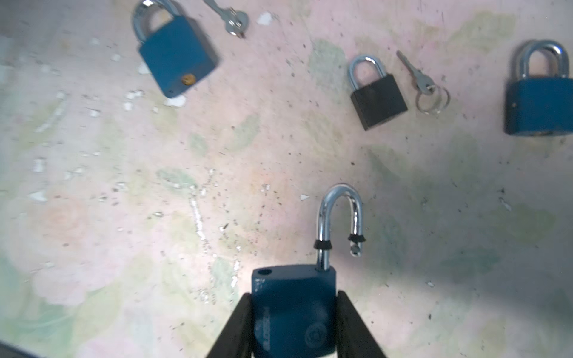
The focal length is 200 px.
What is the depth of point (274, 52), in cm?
16.2
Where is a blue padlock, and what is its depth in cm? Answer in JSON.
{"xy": [293, 296], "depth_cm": 7.2}
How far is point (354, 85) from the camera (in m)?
0.155
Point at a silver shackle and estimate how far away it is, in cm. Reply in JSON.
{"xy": [365, 57], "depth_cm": 15.6}
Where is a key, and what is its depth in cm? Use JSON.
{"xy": [424, 82], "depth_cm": 15.3}
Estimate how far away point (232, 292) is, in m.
0.162
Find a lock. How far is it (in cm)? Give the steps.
Location: (379, 102)
Edge pixels: (358, 56), (387, 121)
Apparent size = √((387 − 358)² + (121 − 56)²) = 71 px
True size ≈ 5.5 cm
Depth = focal length × true size / apparent size = 200 × 5.5 / 71 = 15.5 cm
